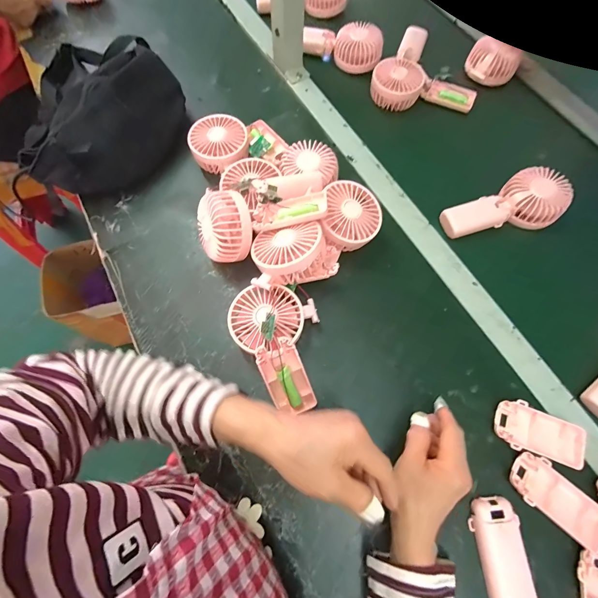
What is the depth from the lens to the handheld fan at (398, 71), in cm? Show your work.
Opposite edges: (423, 28), (382, 109)
Actual size across the line of sight ≈ 16.8 cm
Size in pixels = √((423 − 382)² + (109 − 28)²) = 91 px
Focal length ≈ 310 px
Depth = focal length × actual size / size in pixels = 310 × 16.8 / 91 = 57.2 cm
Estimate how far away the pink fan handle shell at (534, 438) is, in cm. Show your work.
Opposite edges: (494, 414), (584, 456)
Actual size across the line of sight ≈ 11.6 cm
Size in pixels = √((584 − 494)² + (456 − 414)²) = 99 px
Depth = focal length × actual size / size in pixels = 310 × 11.6 / 99 = 36.3 cm
